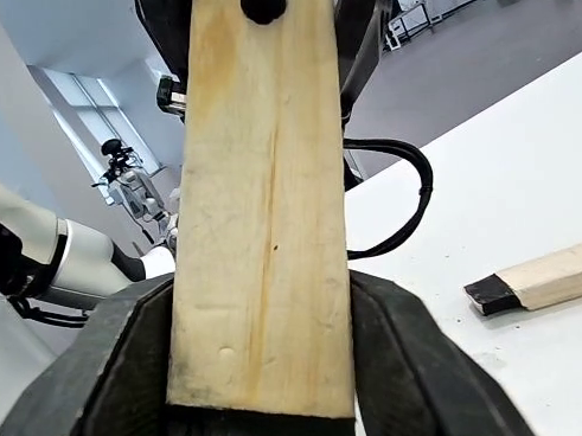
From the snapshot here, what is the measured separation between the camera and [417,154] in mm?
210

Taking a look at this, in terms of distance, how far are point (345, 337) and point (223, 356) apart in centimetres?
2.7

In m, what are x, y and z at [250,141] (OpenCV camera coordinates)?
(-0.010, -0.019, 0.093)

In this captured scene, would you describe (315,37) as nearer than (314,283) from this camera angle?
No

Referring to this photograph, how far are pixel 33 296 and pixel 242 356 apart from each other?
0.310 meters

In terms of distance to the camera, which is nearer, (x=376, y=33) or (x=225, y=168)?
(x=225, y=168)

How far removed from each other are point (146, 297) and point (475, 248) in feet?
1.195

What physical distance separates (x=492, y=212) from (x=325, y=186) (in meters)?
0.377

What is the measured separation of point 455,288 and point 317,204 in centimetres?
29.3

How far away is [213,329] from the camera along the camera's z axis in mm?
77

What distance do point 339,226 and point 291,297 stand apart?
0.021 meters

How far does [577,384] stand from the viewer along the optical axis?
214 mm

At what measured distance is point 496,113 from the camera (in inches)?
25.04

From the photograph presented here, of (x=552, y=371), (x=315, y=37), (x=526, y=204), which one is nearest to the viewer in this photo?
(x=315, y=37)

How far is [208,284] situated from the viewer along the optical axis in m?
0.081

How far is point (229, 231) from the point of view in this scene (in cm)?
8.5

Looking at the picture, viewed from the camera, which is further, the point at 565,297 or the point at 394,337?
the point at 565,297

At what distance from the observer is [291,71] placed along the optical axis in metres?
0.099

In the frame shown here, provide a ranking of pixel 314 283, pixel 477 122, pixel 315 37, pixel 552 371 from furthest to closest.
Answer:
1. pixel 477 122
2. pixel 552 371
3. pixel 315 37
4. pixel 314 283

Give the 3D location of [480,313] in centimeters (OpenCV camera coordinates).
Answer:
(15.3, 7.8, 29.6)

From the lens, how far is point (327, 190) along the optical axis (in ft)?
0.294

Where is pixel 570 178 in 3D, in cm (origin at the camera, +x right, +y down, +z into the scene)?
(27.7, -3.8, 38.4)

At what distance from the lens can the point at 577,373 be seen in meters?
0.219
